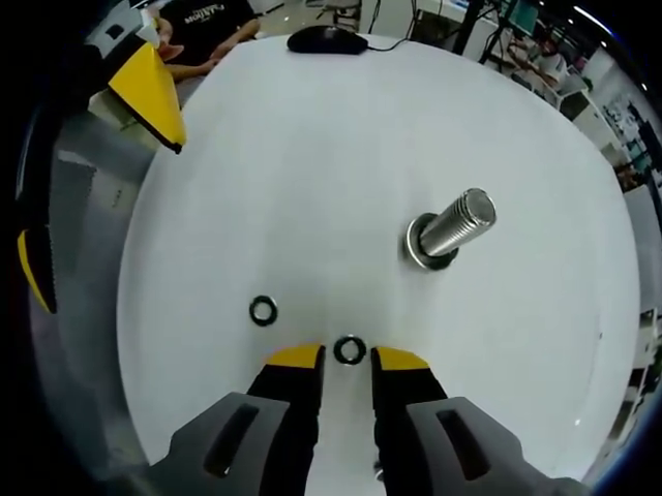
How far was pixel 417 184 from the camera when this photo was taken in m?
0.148

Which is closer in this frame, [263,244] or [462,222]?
[462,222]

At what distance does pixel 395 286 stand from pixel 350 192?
0.226ft

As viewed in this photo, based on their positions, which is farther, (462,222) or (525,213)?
(525,213)

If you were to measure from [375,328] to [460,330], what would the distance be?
0.059 metres

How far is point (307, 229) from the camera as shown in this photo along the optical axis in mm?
138

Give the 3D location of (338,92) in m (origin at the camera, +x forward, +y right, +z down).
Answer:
(0.173, -0.001, -0.156)

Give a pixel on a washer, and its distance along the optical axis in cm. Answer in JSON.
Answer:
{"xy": [350, 349], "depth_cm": 12.1}

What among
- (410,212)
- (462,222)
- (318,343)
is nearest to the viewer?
(462,222)

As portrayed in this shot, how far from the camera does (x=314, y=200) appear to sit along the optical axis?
14.3 cm

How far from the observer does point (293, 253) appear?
0.134 metres

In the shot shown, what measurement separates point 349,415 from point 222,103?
30.1cm

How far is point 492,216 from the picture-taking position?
7.2 centimetres

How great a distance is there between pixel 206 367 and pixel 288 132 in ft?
0.618

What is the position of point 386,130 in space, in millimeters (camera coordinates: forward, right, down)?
(160, 39, -102)

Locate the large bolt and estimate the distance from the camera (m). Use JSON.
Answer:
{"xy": [449, 228], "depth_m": 0.089}

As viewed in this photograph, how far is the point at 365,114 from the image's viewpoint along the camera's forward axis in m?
0.165

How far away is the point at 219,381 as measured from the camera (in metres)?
0.112

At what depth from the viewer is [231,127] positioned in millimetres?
161
